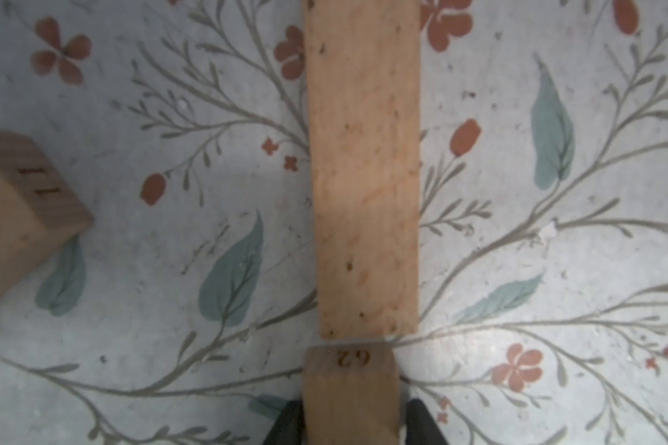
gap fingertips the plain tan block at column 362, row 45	9.2cm
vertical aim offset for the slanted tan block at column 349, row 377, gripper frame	2.2cm up
